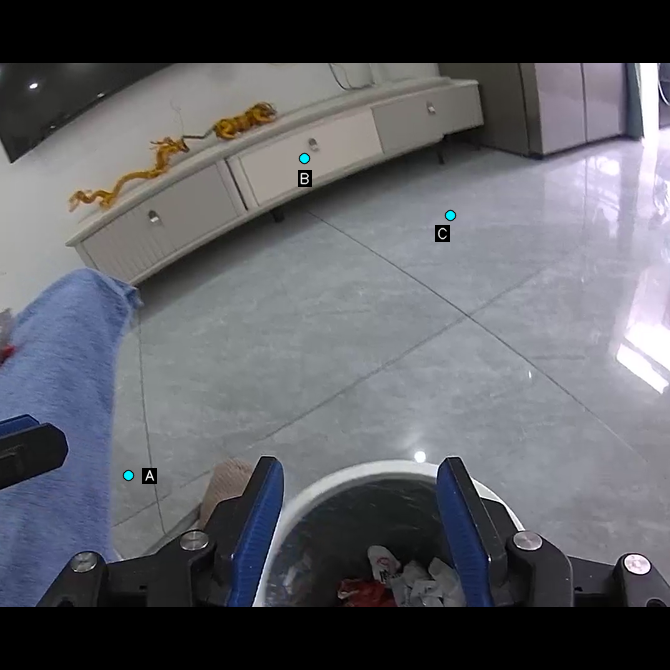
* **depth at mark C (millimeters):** 1193
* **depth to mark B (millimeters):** 1330
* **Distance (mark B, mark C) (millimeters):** 576
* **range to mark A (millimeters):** 762
